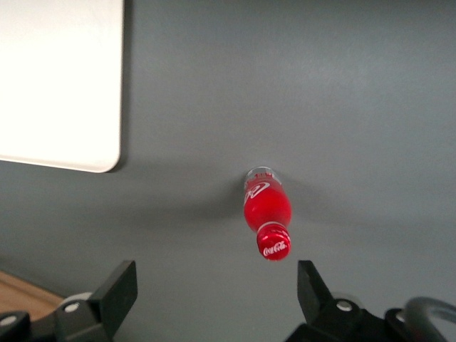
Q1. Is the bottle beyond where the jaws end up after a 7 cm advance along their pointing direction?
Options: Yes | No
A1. Yes

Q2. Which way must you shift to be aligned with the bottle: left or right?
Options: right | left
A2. right

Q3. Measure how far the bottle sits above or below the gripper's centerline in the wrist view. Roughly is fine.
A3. 1 cm up.

